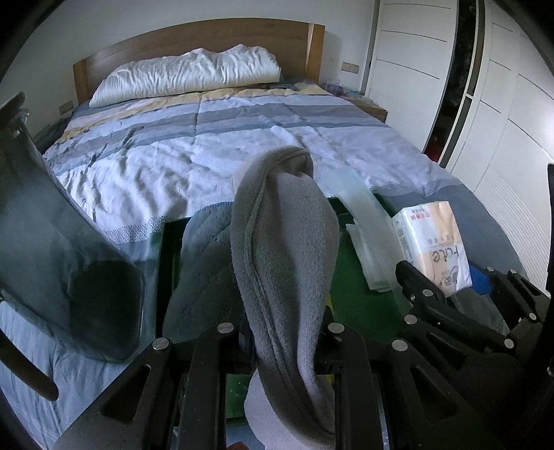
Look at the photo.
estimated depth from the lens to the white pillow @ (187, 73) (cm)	68.4
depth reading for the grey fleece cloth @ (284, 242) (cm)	9.3
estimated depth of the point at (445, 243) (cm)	12.4
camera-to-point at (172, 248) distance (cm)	22.6
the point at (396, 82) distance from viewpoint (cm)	97.9
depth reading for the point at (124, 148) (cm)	42.2
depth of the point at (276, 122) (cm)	51.3
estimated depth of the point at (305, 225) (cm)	9.7
